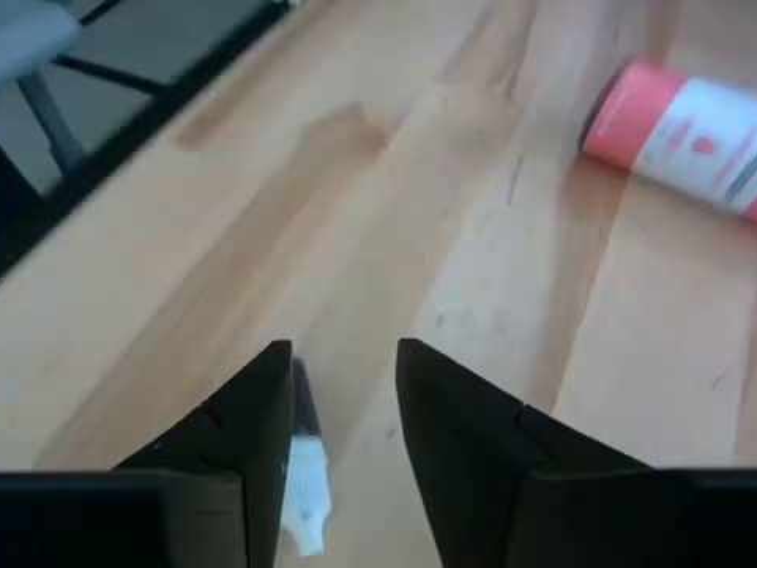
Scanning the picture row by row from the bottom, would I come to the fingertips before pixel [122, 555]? No
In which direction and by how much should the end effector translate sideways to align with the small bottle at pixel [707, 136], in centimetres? Right: 11.8 centimetres
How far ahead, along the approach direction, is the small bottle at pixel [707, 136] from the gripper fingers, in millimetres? ~74 millimetres
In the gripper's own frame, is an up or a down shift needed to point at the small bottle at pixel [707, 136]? Up
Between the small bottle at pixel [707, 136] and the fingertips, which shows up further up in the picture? The small bottle at pixel [707, 136]
